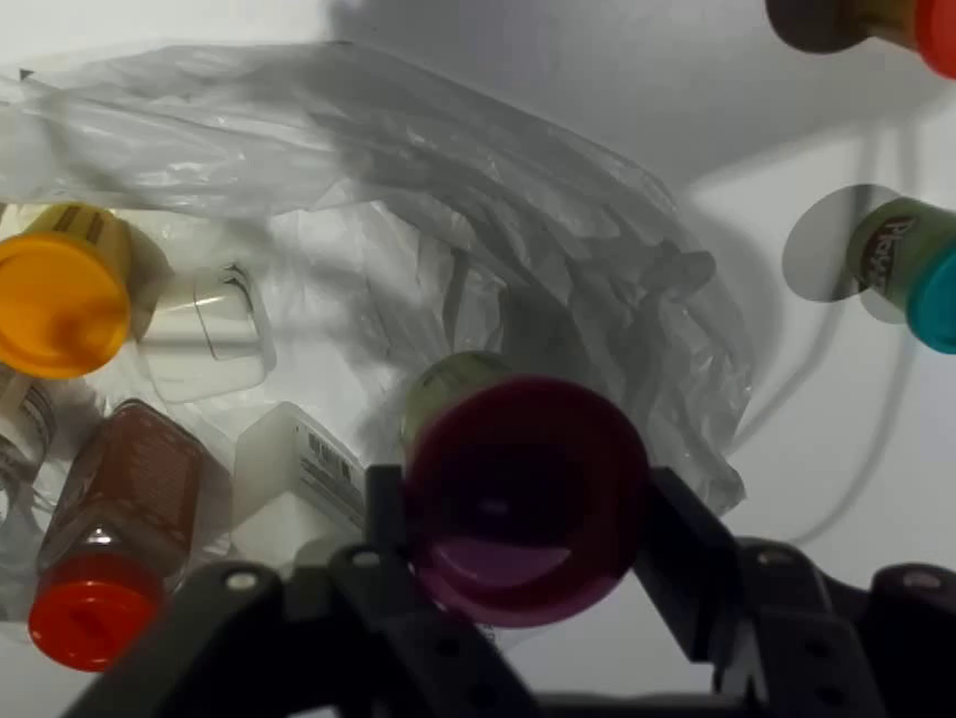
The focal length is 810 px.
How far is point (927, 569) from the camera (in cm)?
12.0
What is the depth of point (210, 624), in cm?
10.7
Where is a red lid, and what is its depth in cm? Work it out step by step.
Location: (97, 606)
Edges: (46, 655), (132, 561)
Size in the image = √((132 − 46)² + (655 − 561)²) = 127 px
Real size ≈ 4.3 cm
Distance from the camera = focal length × real size / size in the image = 810 × 4.3 / 127 = 27.4 cm
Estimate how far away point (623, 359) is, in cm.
29.0
